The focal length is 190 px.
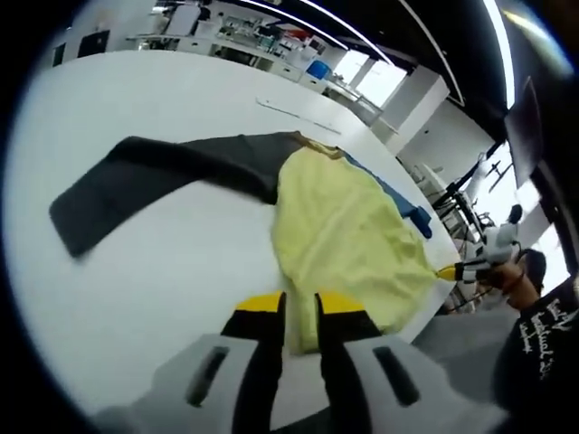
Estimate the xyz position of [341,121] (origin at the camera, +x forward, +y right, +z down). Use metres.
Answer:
(0.736, 0.184, -0.386)

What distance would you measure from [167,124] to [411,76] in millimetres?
5300

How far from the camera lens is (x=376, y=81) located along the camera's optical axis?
462.3 centimetres

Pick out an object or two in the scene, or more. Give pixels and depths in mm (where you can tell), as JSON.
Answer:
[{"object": "blue sleeve", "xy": [398, 203]}, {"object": "white table", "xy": [163, 280], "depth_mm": 118}, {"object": "dark grey sleeve", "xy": [135, 181]}]

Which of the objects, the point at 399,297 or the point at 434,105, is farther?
the point at 434,105

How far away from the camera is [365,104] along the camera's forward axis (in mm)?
2421

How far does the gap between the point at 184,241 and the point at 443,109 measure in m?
6.04

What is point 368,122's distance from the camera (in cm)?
248.1

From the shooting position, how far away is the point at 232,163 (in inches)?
8.28

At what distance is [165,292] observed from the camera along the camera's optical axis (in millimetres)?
113

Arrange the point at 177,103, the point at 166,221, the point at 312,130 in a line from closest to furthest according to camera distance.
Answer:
the point at 166,221
the point at 177,103
the point at 312,130

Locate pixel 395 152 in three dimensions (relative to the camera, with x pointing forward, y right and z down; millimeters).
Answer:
(4259, 2490, -1528)

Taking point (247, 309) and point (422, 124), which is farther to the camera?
point (422, 124)

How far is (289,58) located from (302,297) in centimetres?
282.0

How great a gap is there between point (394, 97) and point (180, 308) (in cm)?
522.1

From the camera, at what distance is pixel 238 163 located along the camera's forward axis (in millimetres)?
214

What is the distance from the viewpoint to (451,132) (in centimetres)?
344.6

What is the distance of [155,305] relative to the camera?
102mm
